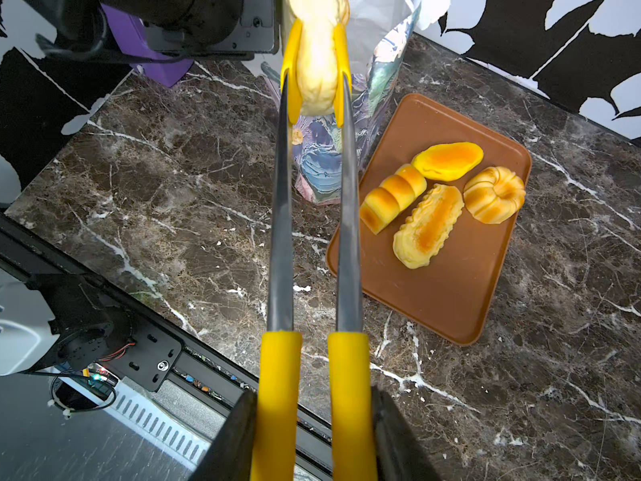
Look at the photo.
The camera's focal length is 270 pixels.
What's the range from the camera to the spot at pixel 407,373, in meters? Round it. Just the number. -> 0.41
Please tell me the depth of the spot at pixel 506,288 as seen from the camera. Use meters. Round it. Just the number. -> 0.46
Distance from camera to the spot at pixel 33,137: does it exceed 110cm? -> no
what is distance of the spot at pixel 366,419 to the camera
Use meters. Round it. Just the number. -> 0.07
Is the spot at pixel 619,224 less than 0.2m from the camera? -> no
